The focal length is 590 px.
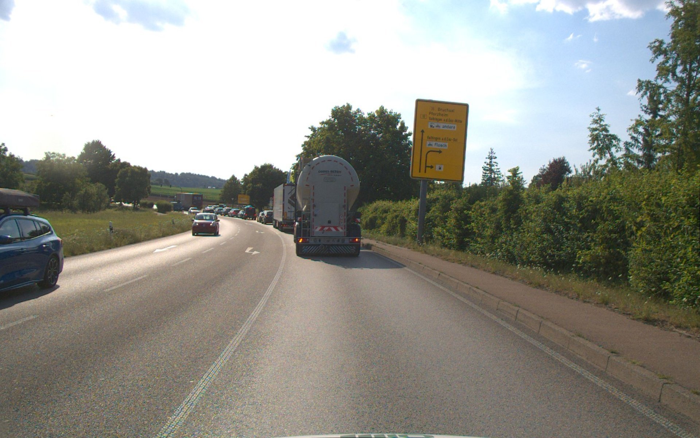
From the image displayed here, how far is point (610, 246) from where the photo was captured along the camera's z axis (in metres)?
12.3

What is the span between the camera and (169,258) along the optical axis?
66.6 feet

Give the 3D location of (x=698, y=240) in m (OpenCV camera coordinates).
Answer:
(5.15, 0.36, 8.83)

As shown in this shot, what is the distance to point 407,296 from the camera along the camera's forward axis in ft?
38.3

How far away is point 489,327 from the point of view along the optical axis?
8.38 meters

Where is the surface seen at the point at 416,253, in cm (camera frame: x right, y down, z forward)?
(240, 143, 2318)

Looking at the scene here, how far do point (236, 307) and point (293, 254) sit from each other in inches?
561

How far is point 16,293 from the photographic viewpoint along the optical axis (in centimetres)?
1043

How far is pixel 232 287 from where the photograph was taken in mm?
12677

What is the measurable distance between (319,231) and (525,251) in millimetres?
8583

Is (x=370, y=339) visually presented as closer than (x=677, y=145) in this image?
Yes

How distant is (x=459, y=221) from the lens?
2222cm

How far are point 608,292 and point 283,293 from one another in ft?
19.9

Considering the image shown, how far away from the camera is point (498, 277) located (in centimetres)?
1412

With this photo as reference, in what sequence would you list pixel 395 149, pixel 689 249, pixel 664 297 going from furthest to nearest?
1. pixel 395 149
2. pixel 664 297
3. pixel 689 249

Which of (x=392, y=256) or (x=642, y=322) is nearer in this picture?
(x=642, y=322)

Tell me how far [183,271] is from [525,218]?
32.3 ft

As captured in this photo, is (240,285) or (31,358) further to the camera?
(240,285)

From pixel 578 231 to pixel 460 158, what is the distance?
14.0 m

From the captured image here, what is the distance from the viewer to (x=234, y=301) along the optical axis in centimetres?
1074

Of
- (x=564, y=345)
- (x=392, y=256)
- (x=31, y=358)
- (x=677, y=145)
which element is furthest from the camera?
(x=392, y=256)

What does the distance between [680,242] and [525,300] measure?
2.56 m

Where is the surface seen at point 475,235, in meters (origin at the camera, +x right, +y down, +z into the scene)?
(4.32, 0.69, 21.25)
